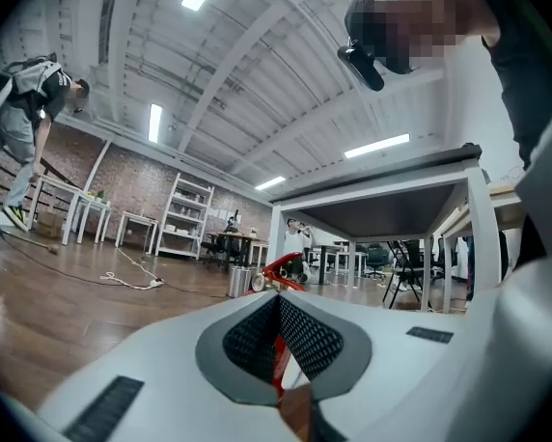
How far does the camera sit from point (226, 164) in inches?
171.93

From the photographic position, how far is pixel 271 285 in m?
0.30

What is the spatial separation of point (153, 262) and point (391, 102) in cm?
489.9

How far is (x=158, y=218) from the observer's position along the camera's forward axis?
10.560 feet

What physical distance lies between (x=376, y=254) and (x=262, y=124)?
17.359 feet

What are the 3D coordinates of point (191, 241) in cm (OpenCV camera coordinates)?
(-239.8, 59.9, 381.2)

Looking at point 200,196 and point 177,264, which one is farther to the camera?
point 200,196

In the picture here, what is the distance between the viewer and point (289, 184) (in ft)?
16.04

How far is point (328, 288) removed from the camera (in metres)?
2.28

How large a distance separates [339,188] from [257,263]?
518.0 centimetres

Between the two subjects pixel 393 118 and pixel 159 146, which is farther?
pixel 159 146

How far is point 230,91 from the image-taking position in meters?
1.98

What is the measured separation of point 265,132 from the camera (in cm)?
296.3

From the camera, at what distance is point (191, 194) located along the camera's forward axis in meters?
3.79

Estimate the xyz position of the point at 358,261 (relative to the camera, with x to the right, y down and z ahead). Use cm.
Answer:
(280.2, 138.1, 449.0)

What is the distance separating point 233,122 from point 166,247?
11.480ft

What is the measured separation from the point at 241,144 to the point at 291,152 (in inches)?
51.66

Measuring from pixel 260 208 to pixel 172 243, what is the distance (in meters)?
3.32

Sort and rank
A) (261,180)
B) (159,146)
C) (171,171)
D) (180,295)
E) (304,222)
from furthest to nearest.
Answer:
(261,180), (171,171), (159,146), (180,295), (304,222)

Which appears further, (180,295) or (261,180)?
(261,180)

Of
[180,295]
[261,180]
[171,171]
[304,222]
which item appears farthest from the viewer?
[261,180]

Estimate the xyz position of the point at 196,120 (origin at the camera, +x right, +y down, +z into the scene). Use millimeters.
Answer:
(-1553, -1947, 2280)

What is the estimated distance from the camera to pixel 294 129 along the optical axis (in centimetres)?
249.2
